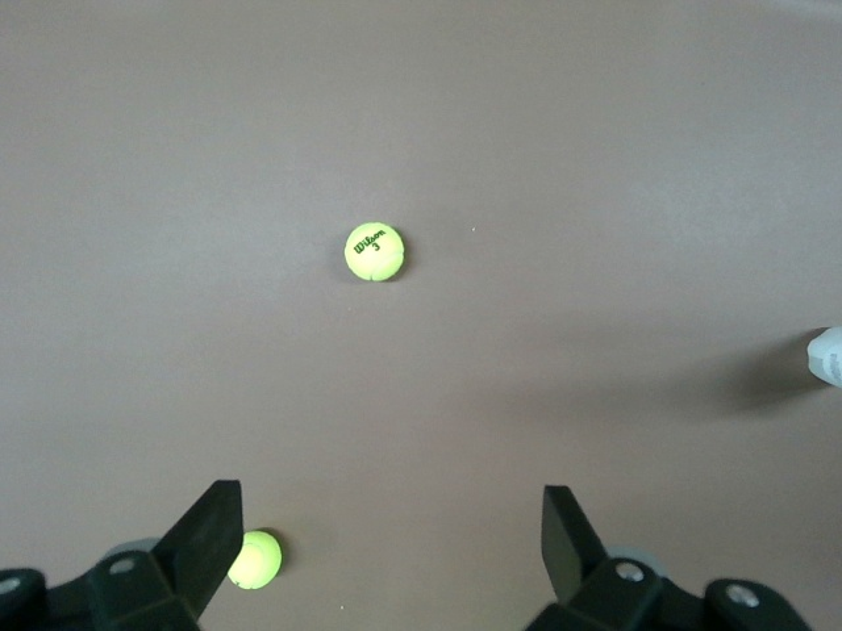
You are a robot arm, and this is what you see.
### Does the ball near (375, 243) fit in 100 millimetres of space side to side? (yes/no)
yes

